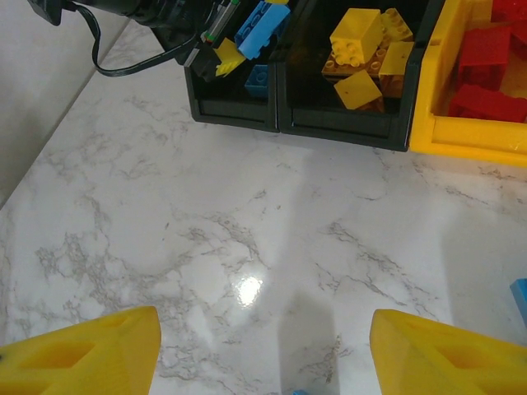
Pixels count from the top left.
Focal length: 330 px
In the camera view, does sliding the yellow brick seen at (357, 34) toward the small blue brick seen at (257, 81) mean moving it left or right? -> left
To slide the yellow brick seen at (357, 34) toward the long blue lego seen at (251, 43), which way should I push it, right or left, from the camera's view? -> left
